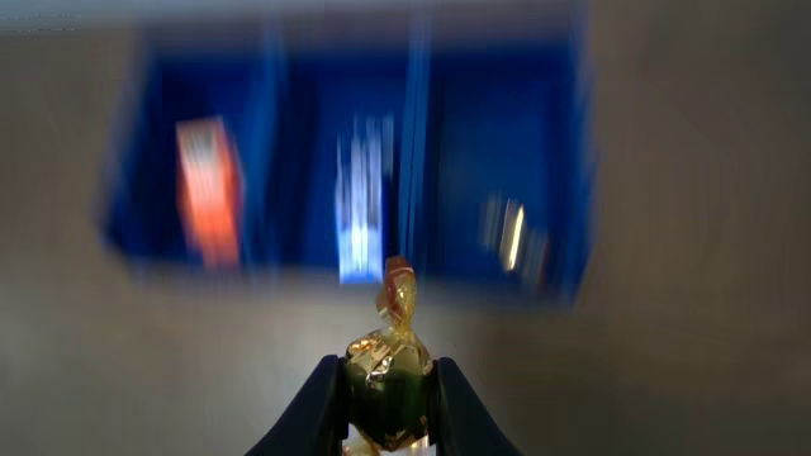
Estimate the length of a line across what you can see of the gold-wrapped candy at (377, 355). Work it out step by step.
Physical size ~ 1.7 cm
Edge pixels: (346, 359), (427, 351)
Apparent size = sqrt((427 - 346)**2 + (359 - 351)**2) = 81 px
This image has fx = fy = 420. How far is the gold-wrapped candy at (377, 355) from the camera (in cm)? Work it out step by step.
Distance = focal length * physical size / apparent size = 420 * 1.7 / 81 = 8.8 cm
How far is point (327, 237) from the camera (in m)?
0.298
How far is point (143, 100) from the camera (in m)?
0.285
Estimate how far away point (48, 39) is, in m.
0.385
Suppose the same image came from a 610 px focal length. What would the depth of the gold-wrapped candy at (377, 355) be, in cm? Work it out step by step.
Distance = focal length * physical size / apparent size = 610 * 1.7 / 81 = 12.8 cm
